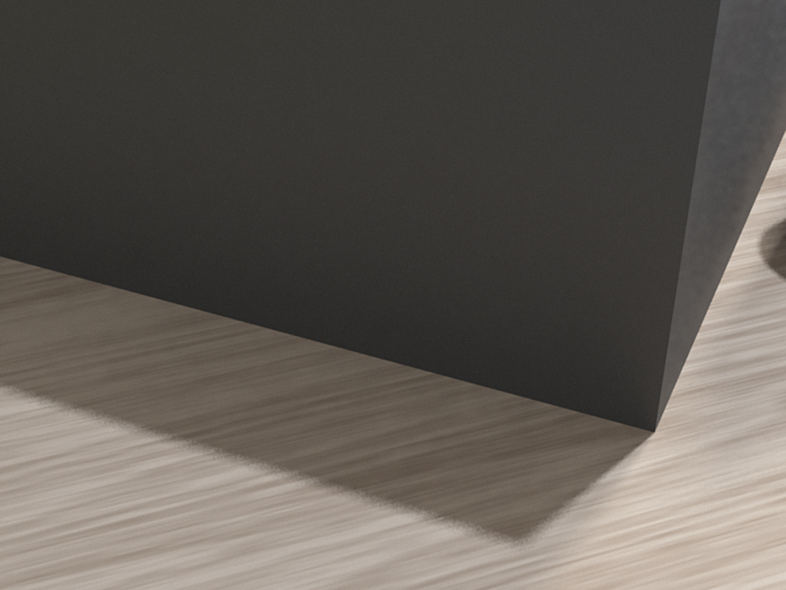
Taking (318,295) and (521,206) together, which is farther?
(318,295)

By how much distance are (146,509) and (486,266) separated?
0.515 ft

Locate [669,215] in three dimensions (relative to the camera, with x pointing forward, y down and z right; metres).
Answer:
(0.531, -0.028, 0.098)

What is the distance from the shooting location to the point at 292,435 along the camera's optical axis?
0.578 meters

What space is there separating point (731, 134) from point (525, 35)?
0.380 feet

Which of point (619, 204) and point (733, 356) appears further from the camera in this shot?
point (733, 356)

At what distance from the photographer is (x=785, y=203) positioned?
731mm

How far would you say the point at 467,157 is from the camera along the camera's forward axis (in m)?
0.551

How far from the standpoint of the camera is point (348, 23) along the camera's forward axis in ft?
1.776

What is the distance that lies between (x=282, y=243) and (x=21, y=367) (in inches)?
4.65

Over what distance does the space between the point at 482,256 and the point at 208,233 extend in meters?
0.122

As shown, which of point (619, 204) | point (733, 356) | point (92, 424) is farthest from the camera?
point (733, 356)

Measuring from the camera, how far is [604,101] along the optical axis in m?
0.517

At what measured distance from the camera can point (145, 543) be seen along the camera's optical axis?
52.7cm

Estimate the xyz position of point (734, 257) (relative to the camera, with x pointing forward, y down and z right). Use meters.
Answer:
(0.689, -0.017, 0.158)

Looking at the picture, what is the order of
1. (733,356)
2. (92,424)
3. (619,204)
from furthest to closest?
1. (733,356)
2. (92,424)
3. (619,204)

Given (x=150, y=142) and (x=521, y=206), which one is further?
(x=150, y=142)

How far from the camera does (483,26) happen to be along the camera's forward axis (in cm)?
52.0

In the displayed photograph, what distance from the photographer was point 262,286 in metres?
0.625

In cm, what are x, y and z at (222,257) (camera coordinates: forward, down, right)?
(62.5, -1.6, -7.2)

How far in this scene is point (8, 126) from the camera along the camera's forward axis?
634 millimetres

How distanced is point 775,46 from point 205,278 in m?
0.269

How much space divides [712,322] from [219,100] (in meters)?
0.233
